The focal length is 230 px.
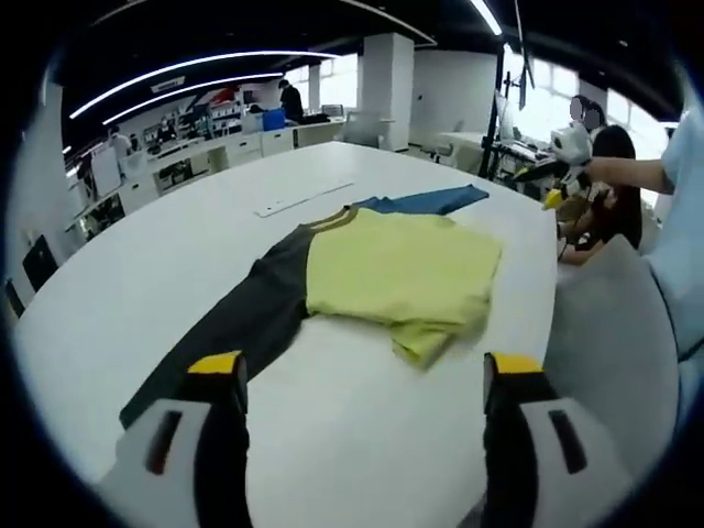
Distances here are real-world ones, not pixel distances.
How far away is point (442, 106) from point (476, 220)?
186.74 inches

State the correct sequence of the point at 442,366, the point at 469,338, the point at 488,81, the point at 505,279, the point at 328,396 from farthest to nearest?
the point at 488,81 > the point at 505,279 > the point at 469,338 > the point at 442,366 > the point at 328,396

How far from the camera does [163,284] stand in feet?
1.000

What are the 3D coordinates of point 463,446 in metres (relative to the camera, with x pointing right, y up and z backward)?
(0.094, -0.174, -0.146)

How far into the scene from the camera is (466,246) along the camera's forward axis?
0.388 metres

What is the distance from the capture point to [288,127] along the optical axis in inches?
90.71

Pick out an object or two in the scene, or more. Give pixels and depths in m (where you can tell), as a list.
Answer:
- thin white strip (303, 198): 0.562 m
- blue sleeve (424, 201): 0.542 m
- white table (143, 253)
- dark grey sleeve (237, 325): 0.252 m

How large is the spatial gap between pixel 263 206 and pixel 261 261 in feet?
0.834

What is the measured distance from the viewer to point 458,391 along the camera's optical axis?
0.641 feet

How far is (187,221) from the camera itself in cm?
49.6

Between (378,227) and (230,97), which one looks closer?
(378,227)

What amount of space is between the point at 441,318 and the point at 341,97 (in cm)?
576.9

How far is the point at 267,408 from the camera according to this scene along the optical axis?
17.8 cm

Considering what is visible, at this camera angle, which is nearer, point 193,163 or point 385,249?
point 385,249

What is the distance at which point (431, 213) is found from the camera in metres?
0.484

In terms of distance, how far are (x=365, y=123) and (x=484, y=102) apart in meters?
2.667

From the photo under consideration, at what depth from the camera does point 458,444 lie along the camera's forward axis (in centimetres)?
14.8

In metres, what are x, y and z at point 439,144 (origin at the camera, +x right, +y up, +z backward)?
(1.052, 1.544, -2.755)
